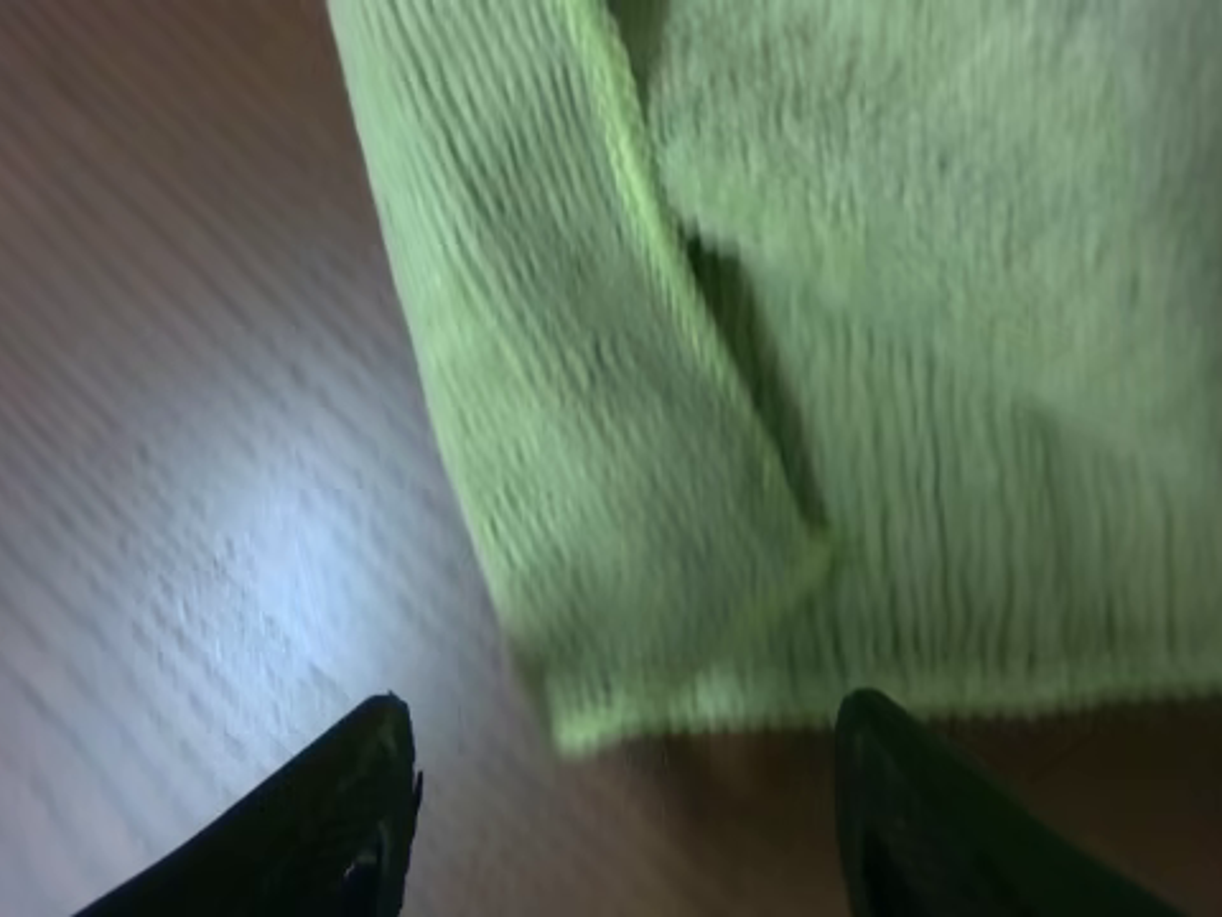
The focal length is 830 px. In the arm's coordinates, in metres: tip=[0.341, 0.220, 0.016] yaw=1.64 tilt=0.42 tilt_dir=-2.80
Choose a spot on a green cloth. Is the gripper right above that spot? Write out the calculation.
Green cloth: pixel (917, 294)
Where the gripper would land: (625, 716)
Error right in the image ≈ 0.037 m
Error up in the image ≈ 0.056 m
Image right, in the arm's axes = (cos(yaw), sin(yaw)) = (cos(1.64), sin(1.64)) = (-0.069, 0.998)
Image up, in the arm's axes = (-sin(yaw), cos(yaw)) = (-0.998, -0.069)
Move = error right × image right + error up × image up = 0.037 × (-0.069, 0.998) + 0.056 × (-0.998, -0.069) = (-0.058, 0.033) m
Goal = tip + move = (0.341, 0.220) + (-0.058, 0.033) = (0.283, 0.253) m
Distance to move = √((-0.058)² + 0.033²) = 0.067 m
Lined up (within 0.02 m)? 0.067 ≥ 0.02, so no
